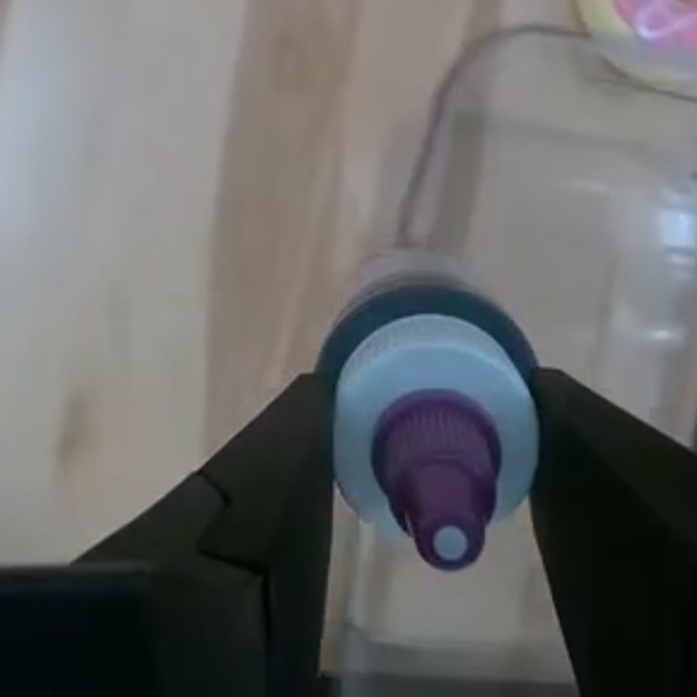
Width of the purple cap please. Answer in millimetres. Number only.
14
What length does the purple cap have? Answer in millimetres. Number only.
21
